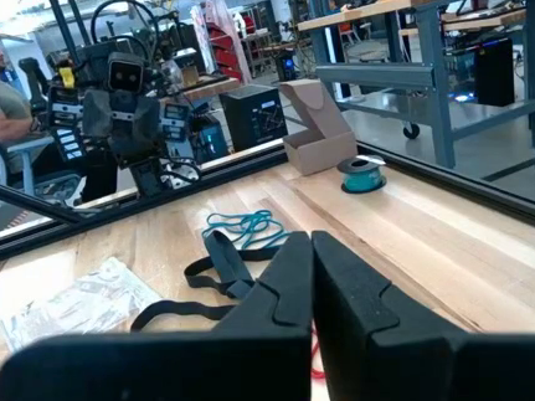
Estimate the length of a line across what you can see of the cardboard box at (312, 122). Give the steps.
Actual span ≈ 15.9 cm
Edges: (298, 80), (328, 168)
Span in the image = √((328 − 298)² + (168 − 80)²) = 93 px
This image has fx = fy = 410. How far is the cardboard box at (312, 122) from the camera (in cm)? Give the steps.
Depth = focal length × actual span ÷ span in the image = 410 × 15.9 ÷ 93 = 70.1 cm
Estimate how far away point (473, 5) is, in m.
2.911
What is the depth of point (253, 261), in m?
0.476
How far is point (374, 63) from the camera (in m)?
2.045
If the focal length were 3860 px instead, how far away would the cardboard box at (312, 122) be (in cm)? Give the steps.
Depth = focal length × actual span ÷ span in the image = 3860 × 15.9 ÷ 93 = 659.9 cm
